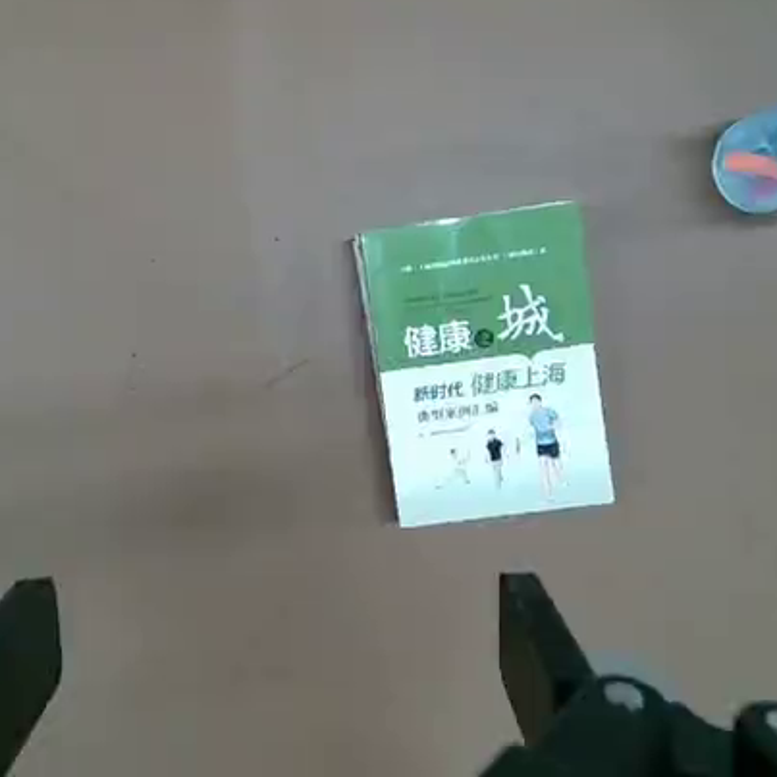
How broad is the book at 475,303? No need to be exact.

17 centimetres

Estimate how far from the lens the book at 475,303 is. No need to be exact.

59 centimetres

